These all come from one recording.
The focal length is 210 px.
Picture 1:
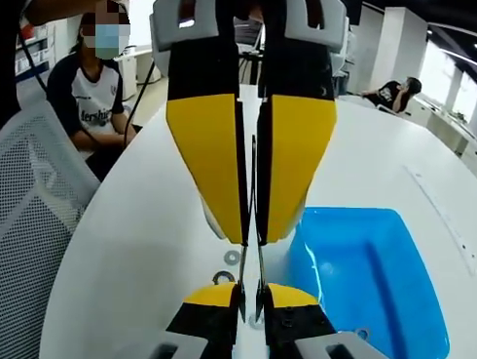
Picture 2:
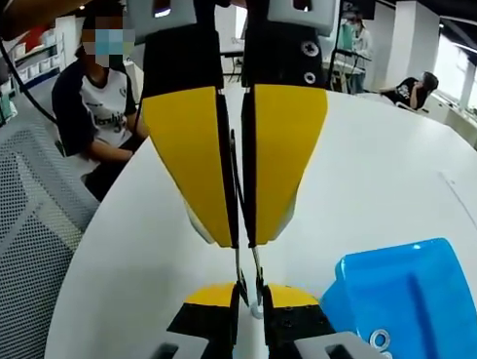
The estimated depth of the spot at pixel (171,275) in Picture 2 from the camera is 6.0 inches.
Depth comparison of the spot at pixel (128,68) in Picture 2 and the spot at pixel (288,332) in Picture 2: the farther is the spot at pixel (128,68) in Picture 2.
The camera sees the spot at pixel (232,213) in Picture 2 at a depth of 2.4 inches.
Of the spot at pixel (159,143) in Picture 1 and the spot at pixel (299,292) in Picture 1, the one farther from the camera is the spot at pixel (159,143) in Picture 1.
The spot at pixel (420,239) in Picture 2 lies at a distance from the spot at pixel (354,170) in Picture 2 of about 5.4 inches.
